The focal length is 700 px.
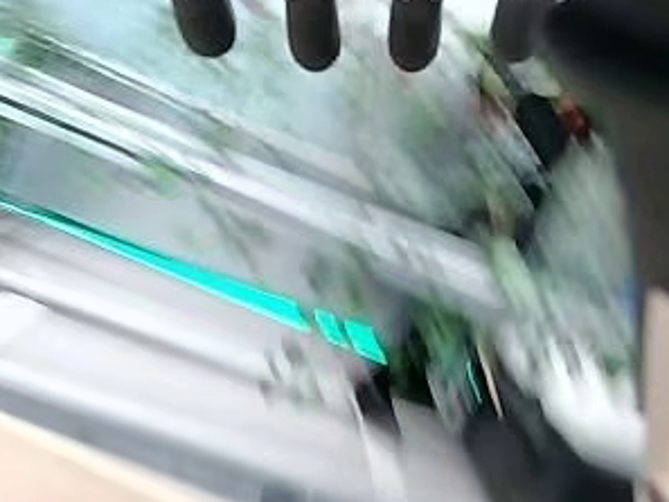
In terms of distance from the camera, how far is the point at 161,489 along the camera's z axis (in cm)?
40.1

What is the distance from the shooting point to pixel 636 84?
2.66 inches

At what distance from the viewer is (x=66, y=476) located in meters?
0.402

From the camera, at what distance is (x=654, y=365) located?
0.092 metres
